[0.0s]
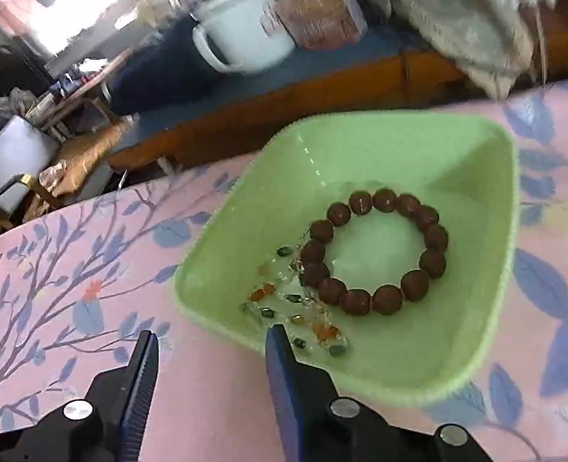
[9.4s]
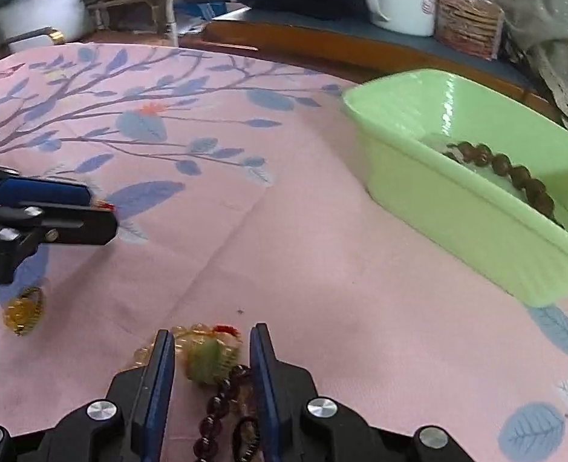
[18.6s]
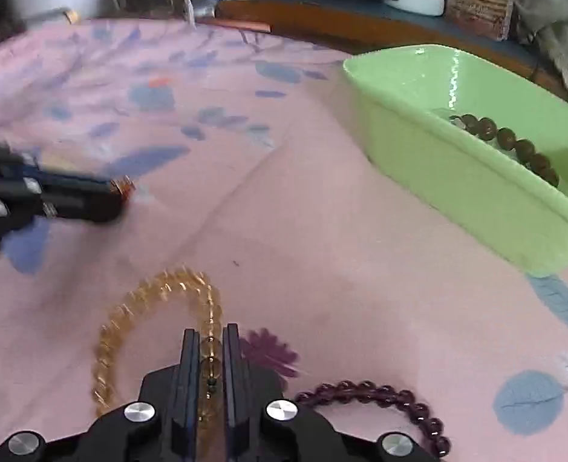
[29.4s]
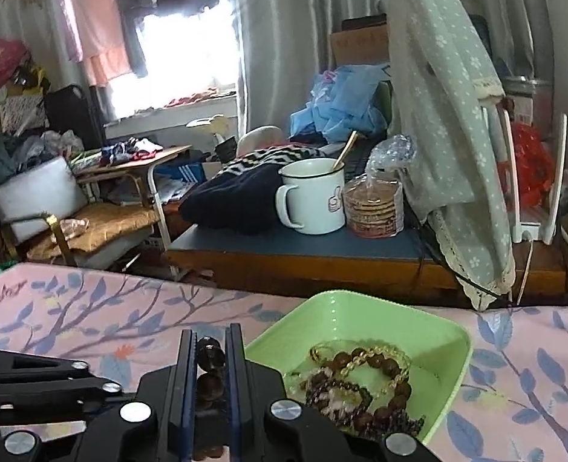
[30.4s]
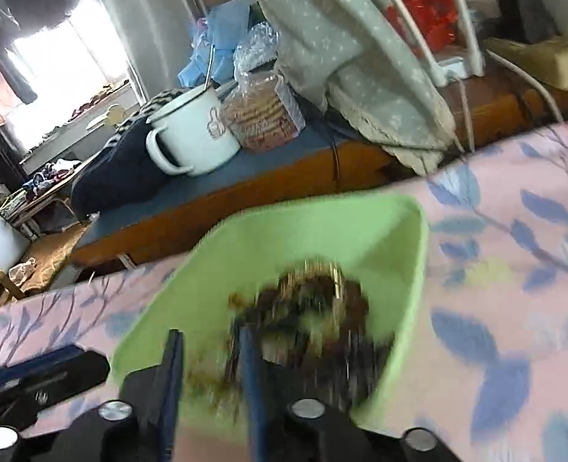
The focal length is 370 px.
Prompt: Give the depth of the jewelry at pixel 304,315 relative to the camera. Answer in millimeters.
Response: 234 millimetres

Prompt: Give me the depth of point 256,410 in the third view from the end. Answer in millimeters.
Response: 79 millimetres

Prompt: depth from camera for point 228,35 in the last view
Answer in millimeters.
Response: 836 millimetres

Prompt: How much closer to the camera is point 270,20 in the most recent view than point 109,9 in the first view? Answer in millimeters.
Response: 1143 millimetres

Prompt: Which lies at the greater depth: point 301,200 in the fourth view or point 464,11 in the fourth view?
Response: Point 301,200 in the fourth view

